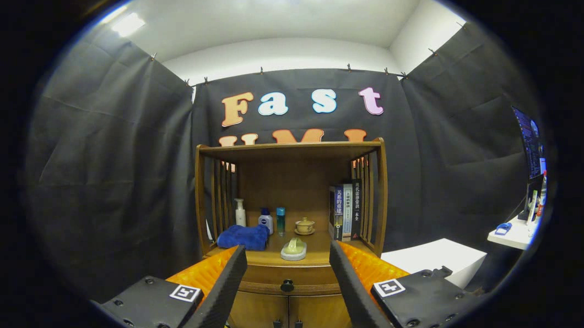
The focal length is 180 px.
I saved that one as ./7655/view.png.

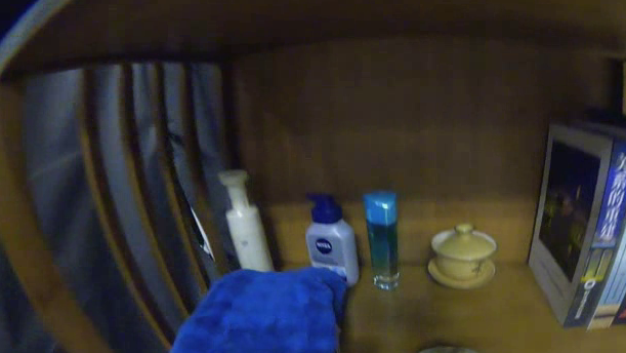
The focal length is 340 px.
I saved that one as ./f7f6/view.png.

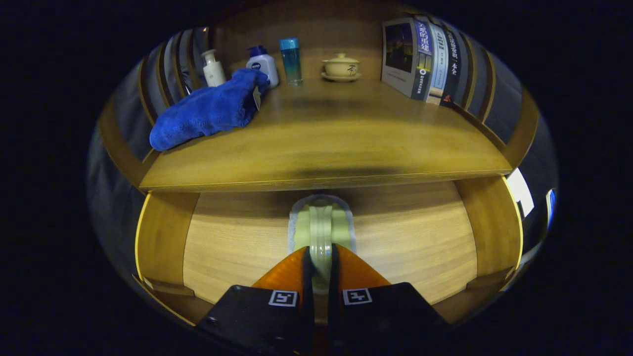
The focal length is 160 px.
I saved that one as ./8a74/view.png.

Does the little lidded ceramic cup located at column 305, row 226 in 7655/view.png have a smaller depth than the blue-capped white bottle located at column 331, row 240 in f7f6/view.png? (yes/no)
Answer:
No
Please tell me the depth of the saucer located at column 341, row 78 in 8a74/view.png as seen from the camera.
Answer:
11 in
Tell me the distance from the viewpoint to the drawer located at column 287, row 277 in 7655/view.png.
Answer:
17 in
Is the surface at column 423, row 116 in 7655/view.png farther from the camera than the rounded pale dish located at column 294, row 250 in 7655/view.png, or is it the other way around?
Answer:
The surface at column 423, row 116 in 7655/view.png
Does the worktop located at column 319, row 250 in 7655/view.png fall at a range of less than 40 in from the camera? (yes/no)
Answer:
Yes
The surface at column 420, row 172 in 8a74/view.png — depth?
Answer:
4 in
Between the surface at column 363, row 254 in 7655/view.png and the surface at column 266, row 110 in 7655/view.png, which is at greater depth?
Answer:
The surface at column 266, row 110 in 7655/view.png
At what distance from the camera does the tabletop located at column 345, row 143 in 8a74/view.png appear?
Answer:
5 in
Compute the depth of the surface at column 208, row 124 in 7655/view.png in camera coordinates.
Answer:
61 in
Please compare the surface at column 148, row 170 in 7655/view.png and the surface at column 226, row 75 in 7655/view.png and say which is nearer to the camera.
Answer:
The surface at column 148, row 170 in 7655/view.png
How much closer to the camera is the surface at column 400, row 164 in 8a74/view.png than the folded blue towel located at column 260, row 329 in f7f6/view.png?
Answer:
7 in
